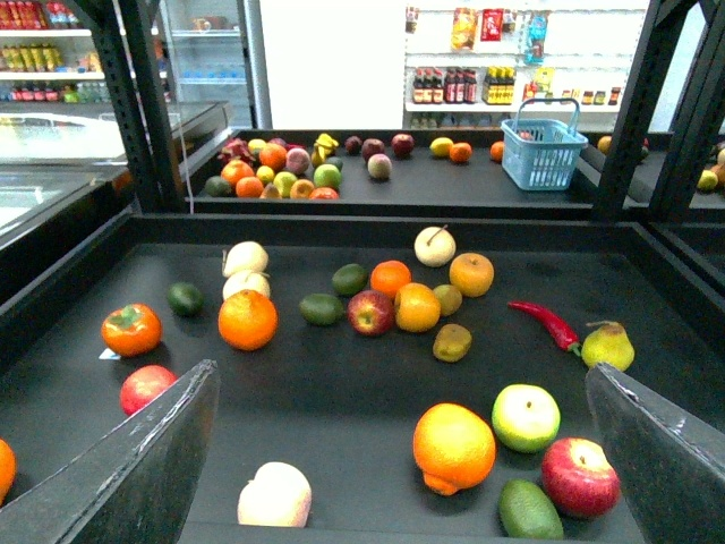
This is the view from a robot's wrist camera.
Q1. Project the fingertip-to-knobbly orange fruit vector onto the approach axis: how long is it?
(1) 133 mm
(2) 267 mm
(3) 33 mm
(4) 66 mm
A1. (2)

Q2. For alignment with the knobbly orange fruit, what lateral step should the arm take?
(1) right 93 mm
(2) left 93 mm
A2. (1)

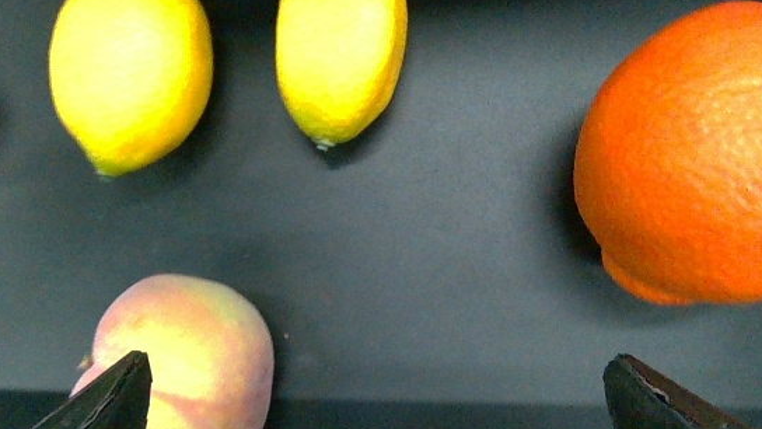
Q3. Project the fingertip-to-peach near (x=181, y=383) vector onto the approach axis: how long is it?
(1) 229 mm
(2) 99 mm
(3) 151 mm
(4) 65 mm
A3. (4)

Q4. For alignment with the orange near (x=684, y=171), what lateral step should the arm take?
(1) right 90 mm
(2) left 90 mm
A4. (1)

